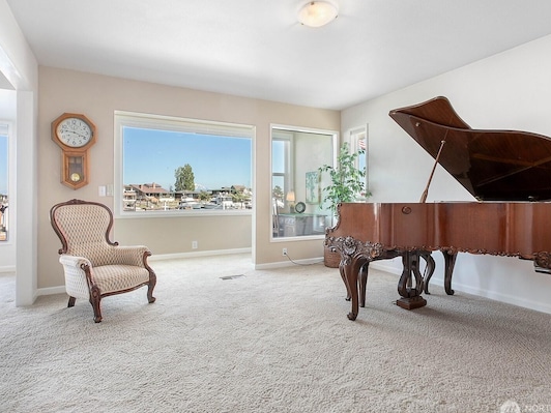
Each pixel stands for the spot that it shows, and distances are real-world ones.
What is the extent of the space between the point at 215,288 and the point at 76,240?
1.54 meters

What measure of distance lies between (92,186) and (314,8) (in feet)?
9.81

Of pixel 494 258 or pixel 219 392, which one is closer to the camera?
pixel 219 392

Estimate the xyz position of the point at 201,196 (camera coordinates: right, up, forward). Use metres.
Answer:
(-1.40, 0.20, 5.76)

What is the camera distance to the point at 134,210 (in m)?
5.16

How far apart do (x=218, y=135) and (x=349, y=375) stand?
16.0 feet

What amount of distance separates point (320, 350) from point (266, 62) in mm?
2858

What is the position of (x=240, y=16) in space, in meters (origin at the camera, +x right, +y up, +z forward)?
(-0.28, 1.54, 2.49)

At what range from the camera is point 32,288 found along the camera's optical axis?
9.81 ft

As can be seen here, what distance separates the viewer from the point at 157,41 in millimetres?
2857

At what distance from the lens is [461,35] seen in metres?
2.85

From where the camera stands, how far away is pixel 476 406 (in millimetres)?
1571

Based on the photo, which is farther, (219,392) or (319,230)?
(319,230)

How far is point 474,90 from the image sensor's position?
345cm

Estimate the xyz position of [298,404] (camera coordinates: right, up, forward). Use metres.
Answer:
(0.11, -0.99, 1.56)

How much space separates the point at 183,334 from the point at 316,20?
8.68 ft

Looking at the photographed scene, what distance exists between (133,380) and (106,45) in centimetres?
291

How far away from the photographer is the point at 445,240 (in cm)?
222

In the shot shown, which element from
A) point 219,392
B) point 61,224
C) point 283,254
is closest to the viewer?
point 219,392

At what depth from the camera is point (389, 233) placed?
2.30 meters

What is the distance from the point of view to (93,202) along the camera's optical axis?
10.8 ft

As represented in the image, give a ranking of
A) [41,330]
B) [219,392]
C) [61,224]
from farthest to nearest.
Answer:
1. [61,224]
2. [41,330]
3. [219,392]

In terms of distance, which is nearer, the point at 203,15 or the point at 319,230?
the point at 203,15
